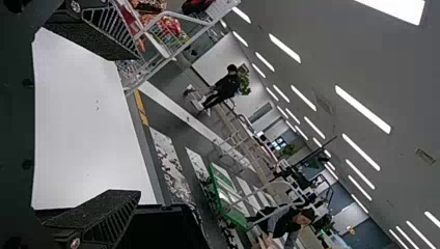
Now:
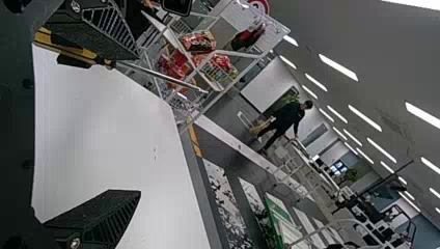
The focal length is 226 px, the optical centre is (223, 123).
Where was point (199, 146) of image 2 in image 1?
[146, 115]
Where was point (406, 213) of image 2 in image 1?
[327, 180]
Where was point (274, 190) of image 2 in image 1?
[220, 161]
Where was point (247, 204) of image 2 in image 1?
[193, 172]
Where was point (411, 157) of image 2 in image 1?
[335, 133]
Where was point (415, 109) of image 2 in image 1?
[342, 91]
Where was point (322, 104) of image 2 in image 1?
[269, 83]
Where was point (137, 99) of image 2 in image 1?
[77, 50]
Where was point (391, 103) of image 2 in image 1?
[325, 85]
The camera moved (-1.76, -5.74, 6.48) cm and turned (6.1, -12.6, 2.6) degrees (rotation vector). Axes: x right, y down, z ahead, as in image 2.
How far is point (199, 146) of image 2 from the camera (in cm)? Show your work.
Same point in image 1: (146, 115)
Lens distortion: small
Corrected for the turn = (146, 115) rotated by (-6.1, 12.6, -2.6) degrees = (199, 141)
Shift in y = 141 - 146 = -5 px, too small to triangulate
Estimated depth ≈ 295.3 cm
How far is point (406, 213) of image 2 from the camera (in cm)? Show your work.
Same point in image 1: (327, 180)
Lens distortion: small
Corrected for the turn = (327, 180) rotated by (-6.1, 12.6, -2.6) degrees = (404, 210)
Shift in y = 210 - 213 = -3 px, too small to triangulate
Estimated depth ≈ 719.0 cm
